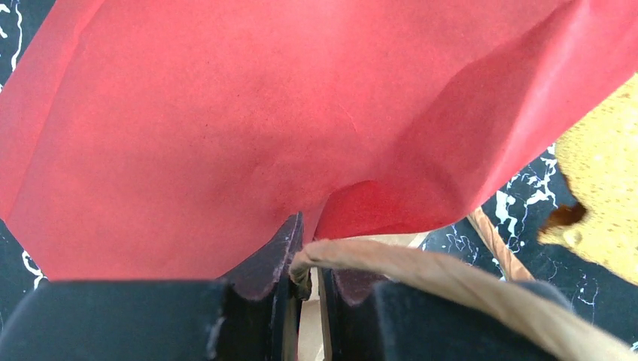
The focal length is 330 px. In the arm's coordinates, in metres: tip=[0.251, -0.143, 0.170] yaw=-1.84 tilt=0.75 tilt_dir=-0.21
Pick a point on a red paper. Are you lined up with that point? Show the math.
Red paper: pixel (202, 113)
Where the gripper would land if lowered vertically: (315, 203)
Offset right in the image: about -0.068 m
Offset up in the image: about 0.055 m
Image right, in the arm's axes = (cos(yaw), sin(yaw)) = (cos(-1.84), sin(-1.84)) = (-0.266, -0.964)
Image up, in the arm's axes = (-sin(yaw), cos(yaw)) = (0.964, -0.266)
Move = offset right * image right + offset up * image up = -0.068 * (-0.266, -0.964) + 0.055 * (0.964, -0.266) = (0.071, 0.051) m
New position = tip + move = (0.251, -0.143) + (0.071, 0.051) = (0.322, -0.092) m
Distance to move = sqrt(0.071^2 + 0.051^2) = 0.087 m
Lined up (within 0.02 m)? 0.087 >= 0.02, so no
